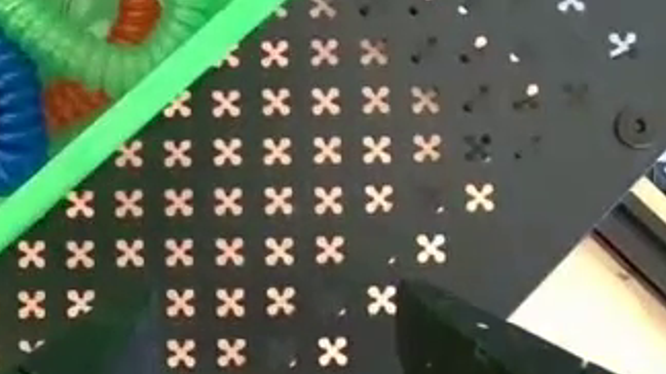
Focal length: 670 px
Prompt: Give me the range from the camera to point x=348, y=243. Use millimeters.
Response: It's about 155mm away.

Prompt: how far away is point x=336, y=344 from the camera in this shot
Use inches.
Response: I'd estimate 6.0in.

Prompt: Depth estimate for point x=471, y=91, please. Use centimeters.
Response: 16.2cm, roughly.

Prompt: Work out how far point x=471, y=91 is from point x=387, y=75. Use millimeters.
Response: Somewhere around 20mm.

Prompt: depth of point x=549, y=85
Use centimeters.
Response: Its depth is about 16.4cm.

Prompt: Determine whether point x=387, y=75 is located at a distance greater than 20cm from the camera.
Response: No

